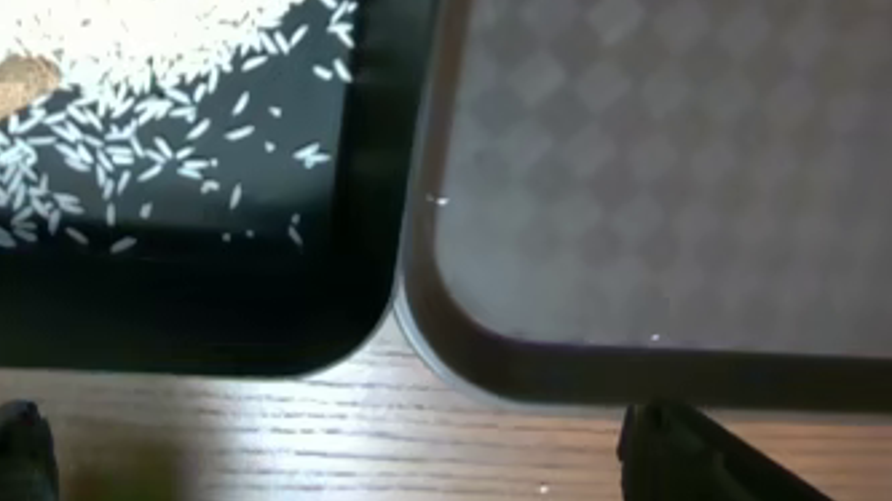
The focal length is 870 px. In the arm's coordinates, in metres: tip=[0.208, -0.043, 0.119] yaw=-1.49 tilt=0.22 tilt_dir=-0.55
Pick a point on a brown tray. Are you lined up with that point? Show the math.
Brown tray: pixel (799, 175)
Going straight down, the gripper lands at: (262, 135)
Error right in the image ≈ 0.146 m
Error up in the image ≈ -0.016 m
Image right, in the arm's axes = (cos(yaw), sin(yaw)) = (cos(-1.49), sin(-1.49)) = (0.081, -0.997)
Image up, in the arm's axes = (-sin(yaw), cos(yaw)) = (0.997, 0.081)
Move = error right × image right + error up × image up = 0.146 × (0.081, -0.997) + (-0.016) × (0.997, 0.081) = (-0.004, -0.147) m
Target = tip + move = (0.208, -0.043) + (-0.004, -0.147) = (0.204, -0.190) m
Distance to move = √((-0.004)² + (-0.147)²) = 0.147 m
Lined up (within 0.02 m)? 0.147 ≥ 0.02, so no
